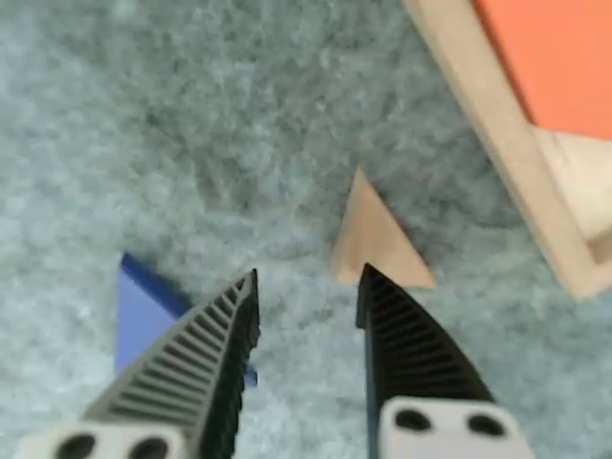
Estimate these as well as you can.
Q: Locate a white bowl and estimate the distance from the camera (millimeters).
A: no white bowl in this image
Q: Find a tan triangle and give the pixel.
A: column 375, row 238
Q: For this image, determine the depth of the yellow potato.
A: not in view
